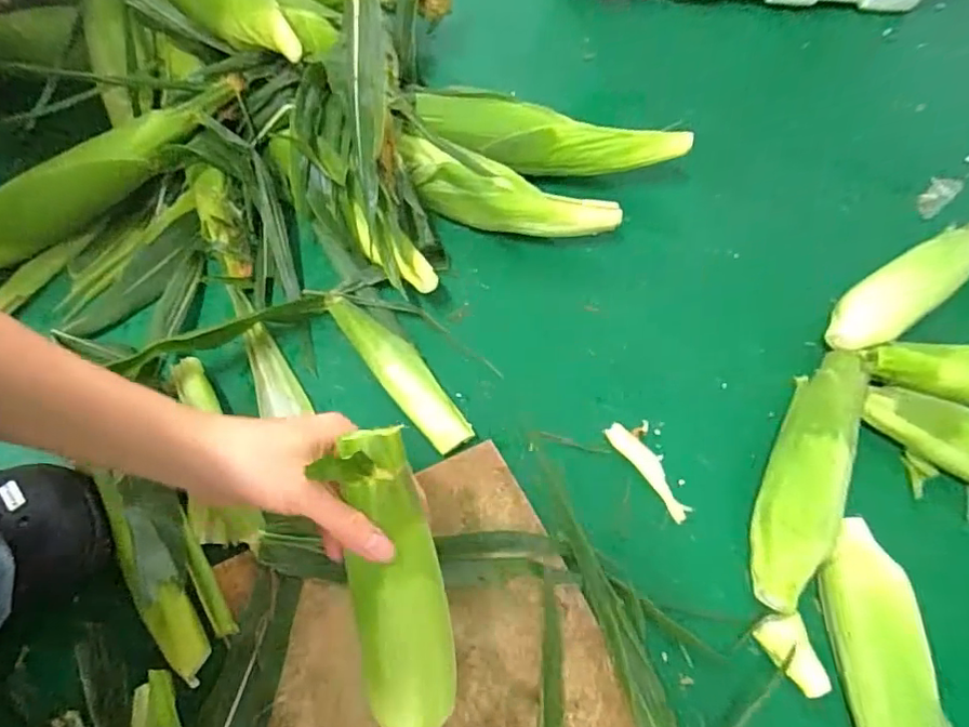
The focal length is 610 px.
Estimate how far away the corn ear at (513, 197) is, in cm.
58.0
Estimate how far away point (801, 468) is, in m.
0.480
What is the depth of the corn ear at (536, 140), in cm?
60.6
